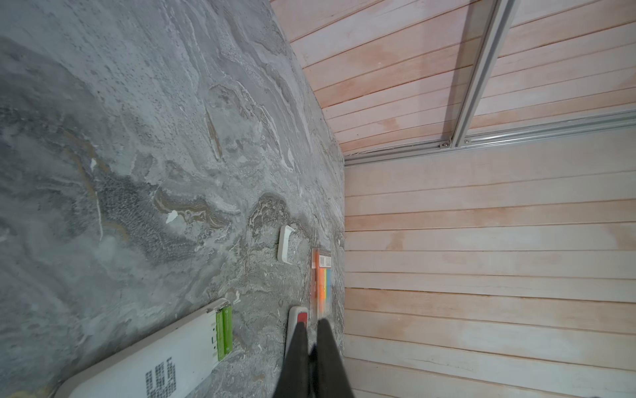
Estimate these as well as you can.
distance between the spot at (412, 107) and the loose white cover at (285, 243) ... 54 centimeters
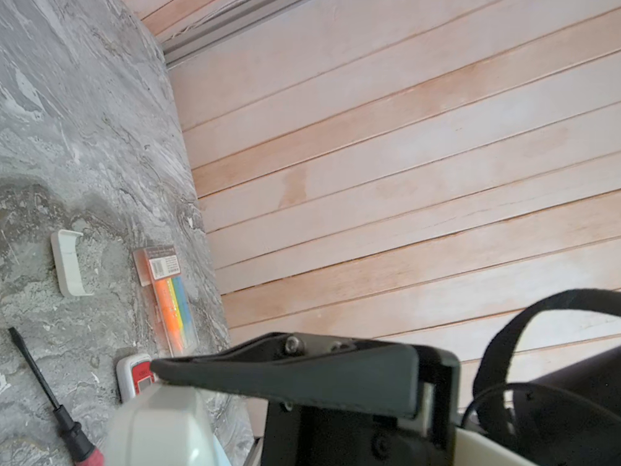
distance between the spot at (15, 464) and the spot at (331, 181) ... 67 centimeters
